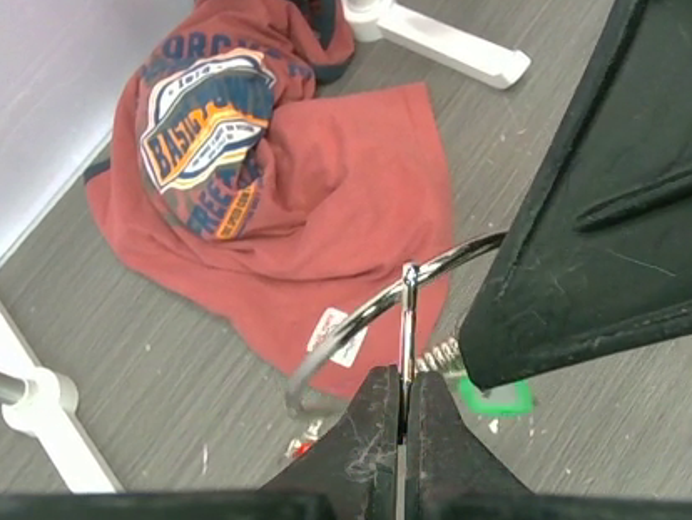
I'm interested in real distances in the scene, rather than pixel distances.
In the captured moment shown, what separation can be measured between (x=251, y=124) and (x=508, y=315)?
1.611ft

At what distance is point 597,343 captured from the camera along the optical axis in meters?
0.112

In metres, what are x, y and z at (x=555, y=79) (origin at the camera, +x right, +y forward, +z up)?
(0.190, 0.589, 0.163)

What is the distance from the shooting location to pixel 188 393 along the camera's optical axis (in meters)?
0.573

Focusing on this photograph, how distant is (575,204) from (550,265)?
12 millimetres

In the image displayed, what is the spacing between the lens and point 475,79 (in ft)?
2.020

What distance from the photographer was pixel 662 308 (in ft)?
0.356

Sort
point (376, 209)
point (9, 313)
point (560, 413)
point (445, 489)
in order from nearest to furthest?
point (445, 489) → point (560, 413) → point (376, 209) → point (9, 313)

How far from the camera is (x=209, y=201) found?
0.571m

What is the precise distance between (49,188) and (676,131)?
0.717 meters

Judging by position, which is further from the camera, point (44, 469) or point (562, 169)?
point (44, 469)

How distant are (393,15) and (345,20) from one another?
48 mm

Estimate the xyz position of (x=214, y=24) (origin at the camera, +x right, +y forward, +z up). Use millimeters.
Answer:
(-122, 651, 222)

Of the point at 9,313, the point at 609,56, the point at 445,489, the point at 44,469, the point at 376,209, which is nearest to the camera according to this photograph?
the point at 445,489

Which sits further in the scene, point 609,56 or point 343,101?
point 343,101

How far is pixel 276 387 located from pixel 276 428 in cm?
3.5

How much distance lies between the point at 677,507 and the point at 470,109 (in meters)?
0.598

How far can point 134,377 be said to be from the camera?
59.7 cm

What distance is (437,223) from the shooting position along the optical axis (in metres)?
0.542

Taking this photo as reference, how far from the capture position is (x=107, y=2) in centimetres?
69.1

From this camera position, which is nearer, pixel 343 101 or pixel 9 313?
pixel 343 101

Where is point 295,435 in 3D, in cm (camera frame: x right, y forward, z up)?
(-4.1, 52.6, -14.2)

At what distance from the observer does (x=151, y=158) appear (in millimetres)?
631
